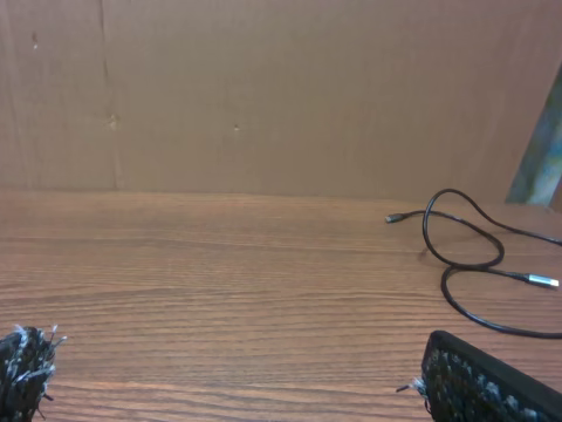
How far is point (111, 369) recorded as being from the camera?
297 mm

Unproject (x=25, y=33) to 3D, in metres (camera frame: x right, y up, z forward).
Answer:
(-0.363, 0.253, 0.498)

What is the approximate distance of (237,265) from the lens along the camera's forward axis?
0.448 metres

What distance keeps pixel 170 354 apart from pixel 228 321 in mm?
65

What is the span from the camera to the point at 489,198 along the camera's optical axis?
70.0 centimetres

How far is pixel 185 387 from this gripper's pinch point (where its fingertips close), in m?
0.232

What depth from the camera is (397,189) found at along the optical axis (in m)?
0.672

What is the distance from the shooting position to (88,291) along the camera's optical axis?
14.89 inches

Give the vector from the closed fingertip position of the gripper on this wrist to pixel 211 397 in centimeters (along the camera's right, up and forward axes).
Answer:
(-4.3, -10.9, 19.2)

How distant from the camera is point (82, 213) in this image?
1.726 ft

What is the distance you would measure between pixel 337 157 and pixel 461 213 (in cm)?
21.7

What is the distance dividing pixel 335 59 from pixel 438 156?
0.238m

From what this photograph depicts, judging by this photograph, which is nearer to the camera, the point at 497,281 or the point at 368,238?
the point at 497,281

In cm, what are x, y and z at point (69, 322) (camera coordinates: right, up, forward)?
(-19.8, -10.5, 33.6)

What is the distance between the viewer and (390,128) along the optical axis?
0.624 metres

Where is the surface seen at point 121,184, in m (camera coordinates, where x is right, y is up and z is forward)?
(-0.268, 0.044, 0.611)

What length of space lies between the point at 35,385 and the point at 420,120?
0.635 metres

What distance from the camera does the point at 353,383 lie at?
1.036 feet

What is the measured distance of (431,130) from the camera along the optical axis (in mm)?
633

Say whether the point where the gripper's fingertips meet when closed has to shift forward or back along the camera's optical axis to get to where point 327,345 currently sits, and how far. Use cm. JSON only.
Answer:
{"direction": "forward", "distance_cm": 25.5}

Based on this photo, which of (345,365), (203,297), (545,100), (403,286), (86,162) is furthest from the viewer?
(545,100)

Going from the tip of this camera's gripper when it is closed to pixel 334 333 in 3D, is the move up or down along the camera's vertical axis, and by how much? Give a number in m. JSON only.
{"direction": "down", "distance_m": 0.081}

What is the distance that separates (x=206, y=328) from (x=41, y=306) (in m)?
0.167

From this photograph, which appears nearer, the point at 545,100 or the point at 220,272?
the point at 220,272

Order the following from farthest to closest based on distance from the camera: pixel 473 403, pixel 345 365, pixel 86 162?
pixel 86 162, pixel 345 365, pixel 473 403

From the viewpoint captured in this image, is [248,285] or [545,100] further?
[545,100]

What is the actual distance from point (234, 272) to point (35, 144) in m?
0.403
